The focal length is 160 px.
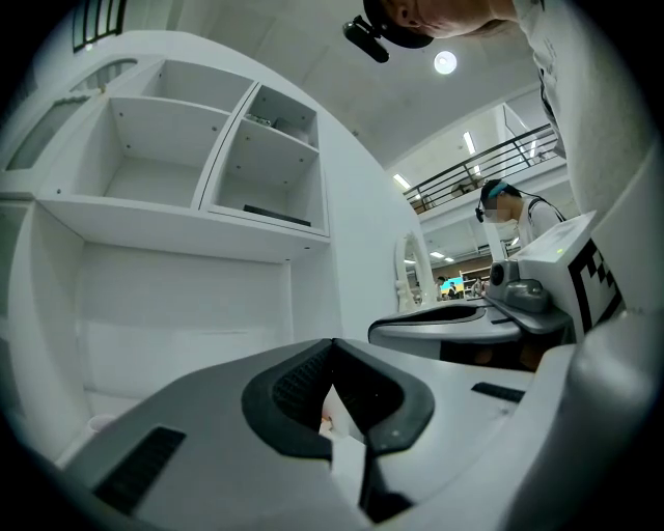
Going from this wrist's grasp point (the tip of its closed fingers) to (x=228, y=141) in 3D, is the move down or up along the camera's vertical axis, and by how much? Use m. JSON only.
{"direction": "up", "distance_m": 0.354}

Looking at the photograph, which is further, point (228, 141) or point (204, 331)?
point (204, 331)

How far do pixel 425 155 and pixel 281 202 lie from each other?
3.495m

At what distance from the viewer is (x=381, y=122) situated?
213.9 cm

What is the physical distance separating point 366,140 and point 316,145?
2897 millimetres

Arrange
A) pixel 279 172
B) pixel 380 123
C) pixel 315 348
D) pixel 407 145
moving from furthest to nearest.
1. pixel 407 145
2. pixel 380 123
3. pixel 279 172
4. pixel 315 348

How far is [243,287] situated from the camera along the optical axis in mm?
444

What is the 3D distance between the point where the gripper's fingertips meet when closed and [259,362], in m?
0.061

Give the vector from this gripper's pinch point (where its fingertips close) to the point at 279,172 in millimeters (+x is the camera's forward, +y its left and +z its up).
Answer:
(387, 200, 382)

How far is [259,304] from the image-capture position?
47.0cm

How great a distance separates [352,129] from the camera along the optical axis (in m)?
2.303

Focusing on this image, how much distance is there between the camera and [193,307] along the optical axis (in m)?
0.336

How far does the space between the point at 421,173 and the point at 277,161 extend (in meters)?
3.772

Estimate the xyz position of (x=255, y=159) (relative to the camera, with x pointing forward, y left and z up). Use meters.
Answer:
(0.423, 0.252, 0.343)

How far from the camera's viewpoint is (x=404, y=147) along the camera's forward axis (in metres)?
2.597

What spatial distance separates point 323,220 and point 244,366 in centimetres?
39.9

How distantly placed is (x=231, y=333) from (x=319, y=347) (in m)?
0.439

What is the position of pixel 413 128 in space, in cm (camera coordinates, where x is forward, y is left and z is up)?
(214.5, -146.7, 250.9)

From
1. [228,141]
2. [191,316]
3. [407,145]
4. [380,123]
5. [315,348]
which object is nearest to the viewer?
[315,348]

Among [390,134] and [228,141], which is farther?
[390,134]

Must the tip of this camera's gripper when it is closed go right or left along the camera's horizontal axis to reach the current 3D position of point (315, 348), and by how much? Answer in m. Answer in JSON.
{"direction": "left", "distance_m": 0.019}

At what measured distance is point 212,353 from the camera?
0.336 metres

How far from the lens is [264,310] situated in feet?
1.561

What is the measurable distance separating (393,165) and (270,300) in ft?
11.858

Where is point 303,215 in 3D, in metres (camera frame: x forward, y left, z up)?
(0.505, 0.100, 0.165)

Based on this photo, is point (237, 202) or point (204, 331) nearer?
point (204, 331)

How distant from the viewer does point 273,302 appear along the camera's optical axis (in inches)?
19.85
